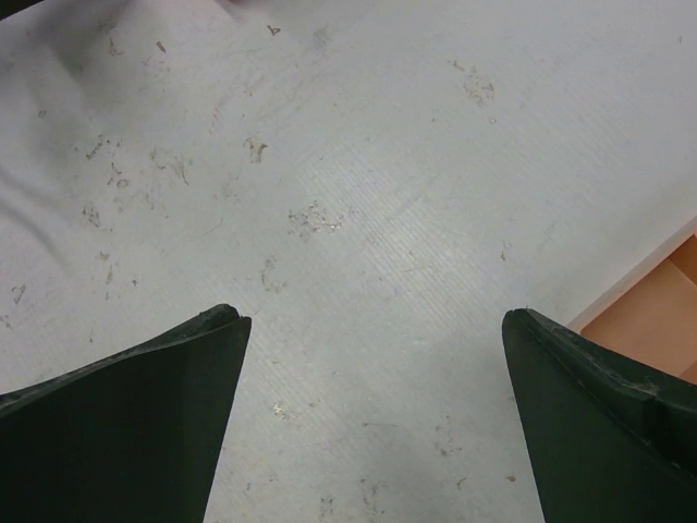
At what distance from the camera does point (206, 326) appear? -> 123 mm
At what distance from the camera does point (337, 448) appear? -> 295 mm
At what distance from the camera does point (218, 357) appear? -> 129 mm
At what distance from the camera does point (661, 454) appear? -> 65 mm
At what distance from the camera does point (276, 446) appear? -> 304 mm
